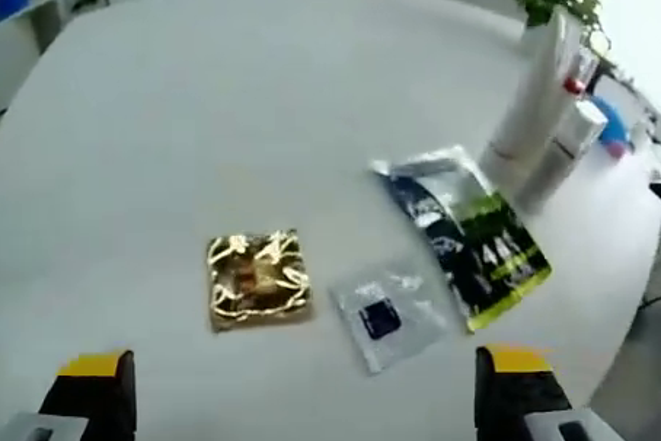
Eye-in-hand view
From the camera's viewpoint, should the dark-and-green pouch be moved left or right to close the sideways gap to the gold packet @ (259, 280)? left
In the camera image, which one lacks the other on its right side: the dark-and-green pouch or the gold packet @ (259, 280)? the dark-and-green pouch
